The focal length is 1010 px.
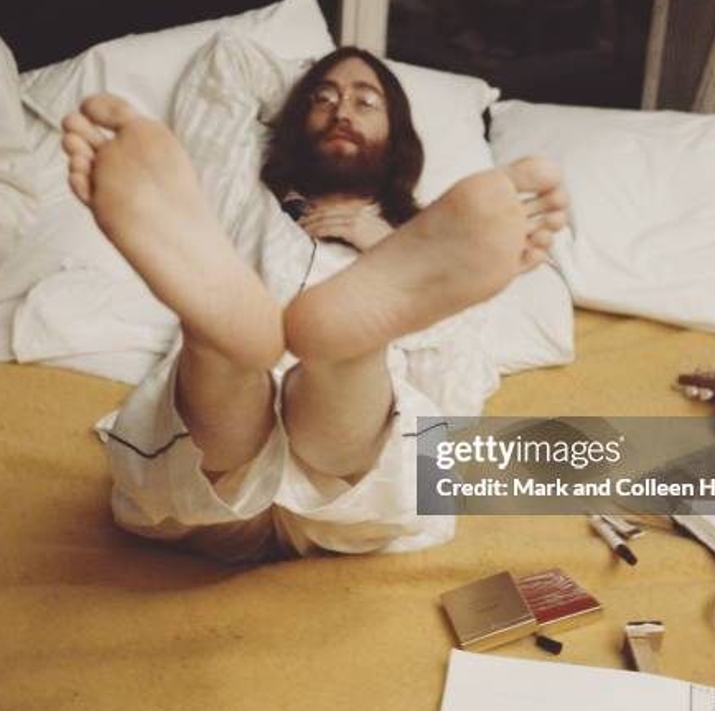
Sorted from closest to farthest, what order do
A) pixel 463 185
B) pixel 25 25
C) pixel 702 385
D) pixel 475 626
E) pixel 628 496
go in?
pixel 463 185 < pixel 475 626 < pixel 628 496 < pixel 702 385 < pixel 25 25

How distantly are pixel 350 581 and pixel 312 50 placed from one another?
50.6 inches

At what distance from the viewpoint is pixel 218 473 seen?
1020mm

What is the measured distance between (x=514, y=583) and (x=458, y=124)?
112cm

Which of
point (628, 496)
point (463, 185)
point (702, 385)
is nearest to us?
point (463, 185)

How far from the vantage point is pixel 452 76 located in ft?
7.01

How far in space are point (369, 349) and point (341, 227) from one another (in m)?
0.65

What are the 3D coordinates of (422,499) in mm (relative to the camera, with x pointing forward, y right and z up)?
(1165, 74, -164)

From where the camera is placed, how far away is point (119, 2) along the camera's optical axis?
216 centimetres

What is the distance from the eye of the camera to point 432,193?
1852mm

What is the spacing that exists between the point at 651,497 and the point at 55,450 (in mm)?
796

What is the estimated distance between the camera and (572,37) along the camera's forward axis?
2402mm

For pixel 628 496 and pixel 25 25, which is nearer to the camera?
pixel 628 496

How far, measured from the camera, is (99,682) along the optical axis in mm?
1017

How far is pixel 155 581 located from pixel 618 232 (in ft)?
3.76

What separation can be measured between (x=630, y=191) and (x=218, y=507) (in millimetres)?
1227

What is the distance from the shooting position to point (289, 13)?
2.11 metres

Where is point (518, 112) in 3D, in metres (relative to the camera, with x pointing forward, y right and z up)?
(2.12, 0.34, 0.51)

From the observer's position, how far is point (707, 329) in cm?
181

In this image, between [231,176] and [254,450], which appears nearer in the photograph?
[254,450]

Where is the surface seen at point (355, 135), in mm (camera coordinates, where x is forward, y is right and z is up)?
(1674, -4, 368)

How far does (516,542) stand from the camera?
4.05ft

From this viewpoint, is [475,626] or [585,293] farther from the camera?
[585,293]
